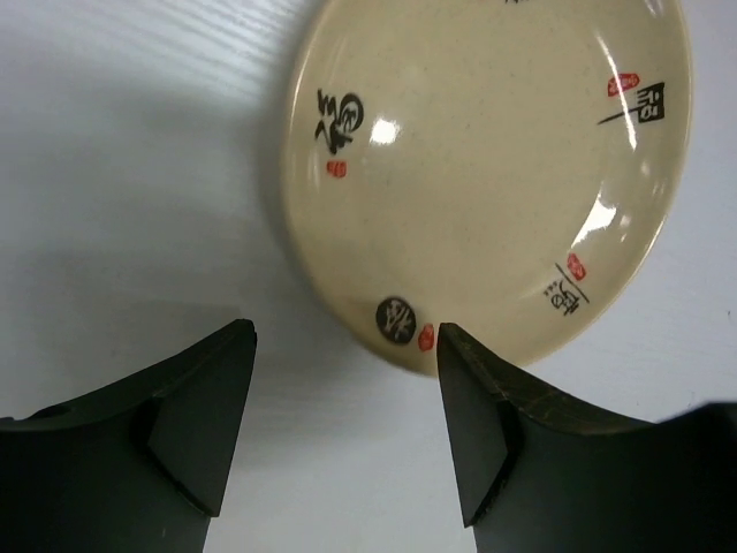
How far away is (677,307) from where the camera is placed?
0.230 m

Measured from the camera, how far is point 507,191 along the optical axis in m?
0.167

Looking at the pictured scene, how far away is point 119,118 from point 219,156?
0.091 feet

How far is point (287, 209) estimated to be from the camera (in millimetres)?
131

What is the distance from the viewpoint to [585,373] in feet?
0.736

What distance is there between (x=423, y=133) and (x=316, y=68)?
0.144 feet

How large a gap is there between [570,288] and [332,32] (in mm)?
133

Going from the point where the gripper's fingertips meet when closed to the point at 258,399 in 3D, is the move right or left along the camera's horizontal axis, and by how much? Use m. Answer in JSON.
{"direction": "left", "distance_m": 0.032}

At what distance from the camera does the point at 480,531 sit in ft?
0.310

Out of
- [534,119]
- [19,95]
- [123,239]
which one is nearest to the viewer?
[19,95]

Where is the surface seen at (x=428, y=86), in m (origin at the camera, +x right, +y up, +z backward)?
(0.022, 0.062, -0.144)

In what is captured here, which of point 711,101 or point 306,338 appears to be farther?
point 711,101

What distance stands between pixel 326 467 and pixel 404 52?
16.0 centimetres

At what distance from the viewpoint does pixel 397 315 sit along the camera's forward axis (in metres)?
0.159

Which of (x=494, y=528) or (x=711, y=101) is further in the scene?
(x=711, y=101)

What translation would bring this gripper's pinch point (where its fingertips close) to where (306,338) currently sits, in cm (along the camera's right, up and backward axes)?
(-1.4, -0.4, -1.6)

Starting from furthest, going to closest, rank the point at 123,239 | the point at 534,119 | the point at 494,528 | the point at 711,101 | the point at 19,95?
1. the point at 711,101
2. the point at 534,119
3. the point at 123,239
4. the point at 19,95
5. the point at 494,528

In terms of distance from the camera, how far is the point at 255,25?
12.5cm

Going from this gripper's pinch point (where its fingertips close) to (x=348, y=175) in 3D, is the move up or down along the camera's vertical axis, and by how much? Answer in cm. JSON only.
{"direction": "up", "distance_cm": 5.0}

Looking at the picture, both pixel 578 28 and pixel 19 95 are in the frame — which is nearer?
pixel 19 95

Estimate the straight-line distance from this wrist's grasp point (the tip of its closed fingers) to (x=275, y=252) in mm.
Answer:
34

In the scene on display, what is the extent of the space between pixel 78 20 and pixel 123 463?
108mm

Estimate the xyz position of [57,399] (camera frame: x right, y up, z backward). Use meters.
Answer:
(-0.097, -0.038, -0.144)

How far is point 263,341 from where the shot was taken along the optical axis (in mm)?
160

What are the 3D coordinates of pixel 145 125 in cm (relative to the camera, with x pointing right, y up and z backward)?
(-6.0, 4.3, -12.5)

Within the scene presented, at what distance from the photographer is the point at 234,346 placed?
128 mm

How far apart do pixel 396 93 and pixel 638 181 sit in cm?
10.7
